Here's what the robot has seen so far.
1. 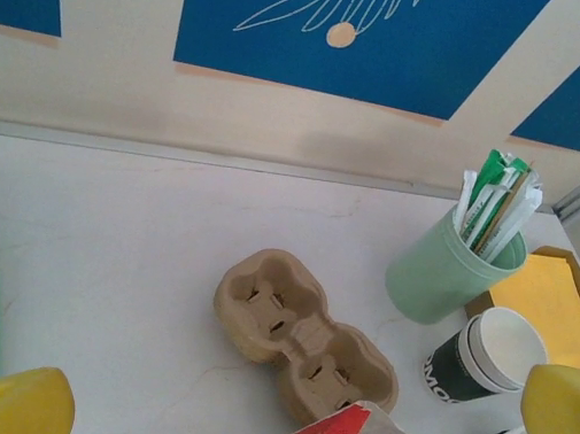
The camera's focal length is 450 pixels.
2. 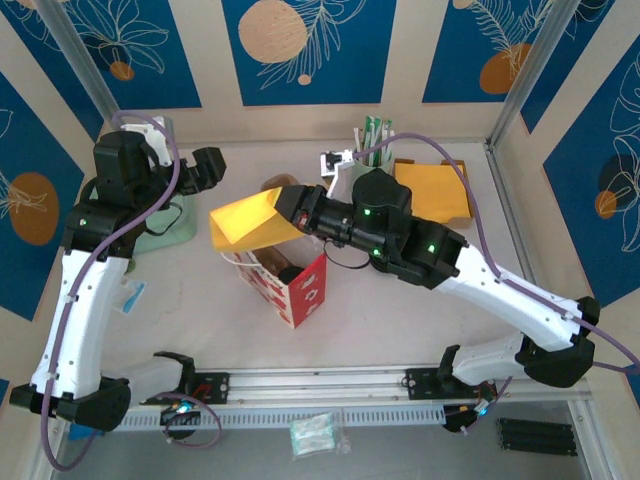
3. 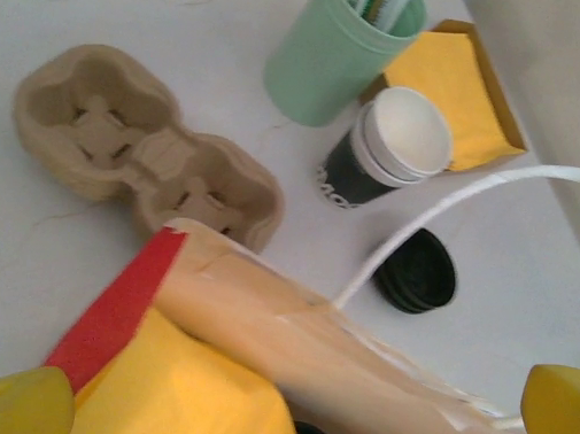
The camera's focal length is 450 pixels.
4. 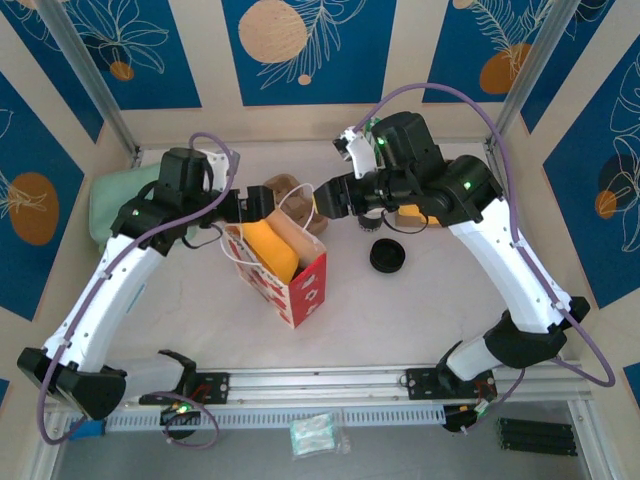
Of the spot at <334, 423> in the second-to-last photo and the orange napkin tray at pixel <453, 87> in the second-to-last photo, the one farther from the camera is the orange napkin tray at pixel <453, 87> in the second-to-last photo.
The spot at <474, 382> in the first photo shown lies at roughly 48.8 cm from the camera.
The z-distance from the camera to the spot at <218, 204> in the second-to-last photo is 39.5 cm.
